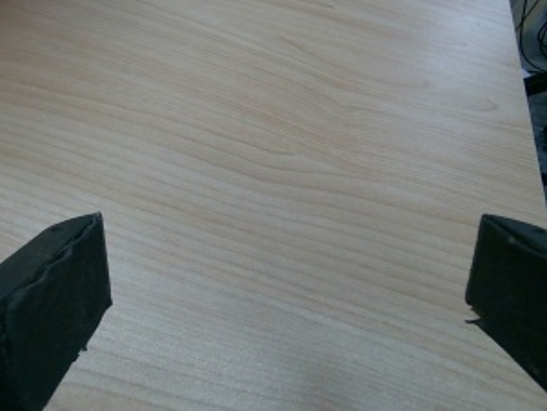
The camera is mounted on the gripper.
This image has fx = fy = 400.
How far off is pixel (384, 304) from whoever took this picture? 16.0 centimeters
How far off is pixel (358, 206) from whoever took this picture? 18.6 centimeters
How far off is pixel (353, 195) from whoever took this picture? 18.9 centimeters
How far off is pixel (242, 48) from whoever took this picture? 24.1 centimeters
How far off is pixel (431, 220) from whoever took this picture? 18.9 centimeters
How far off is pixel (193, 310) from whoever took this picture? 14.4 centimeters
